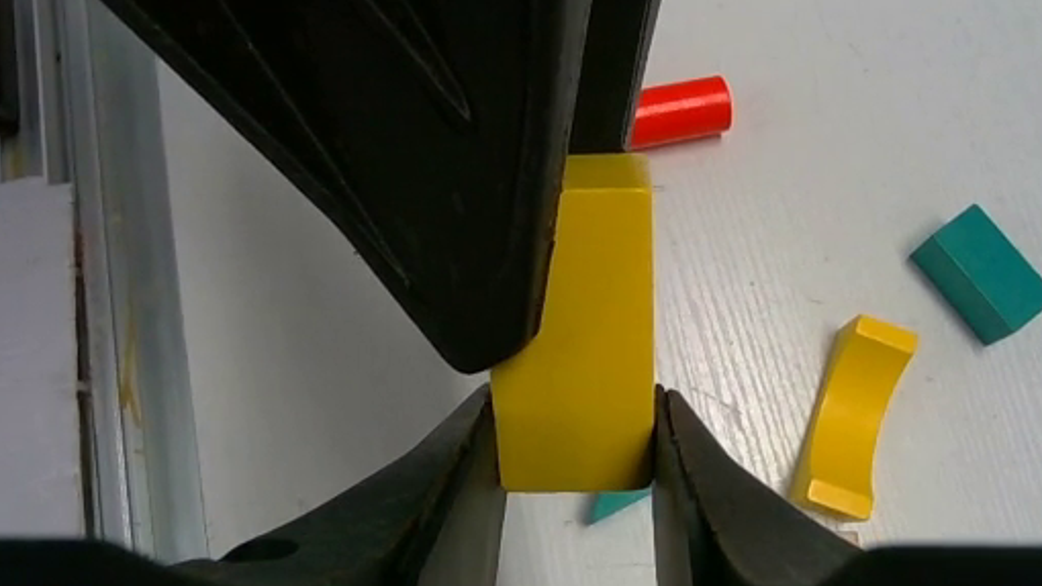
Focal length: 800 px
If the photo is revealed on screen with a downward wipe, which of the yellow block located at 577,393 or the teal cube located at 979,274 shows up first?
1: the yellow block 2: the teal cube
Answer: 2: the teal cube
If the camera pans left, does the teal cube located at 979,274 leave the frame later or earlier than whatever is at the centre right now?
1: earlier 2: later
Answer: 1: earlier
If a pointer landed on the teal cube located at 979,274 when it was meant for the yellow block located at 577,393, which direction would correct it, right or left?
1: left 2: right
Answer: 1: left
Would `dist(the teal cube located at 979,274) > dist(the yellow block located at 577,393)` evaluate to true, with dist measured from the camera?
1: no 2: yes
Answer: 2: yes
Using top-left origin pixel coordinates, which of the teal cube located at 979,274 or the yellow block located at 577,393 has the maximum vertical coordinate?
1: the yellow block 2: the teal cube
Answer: 1: the yellow block
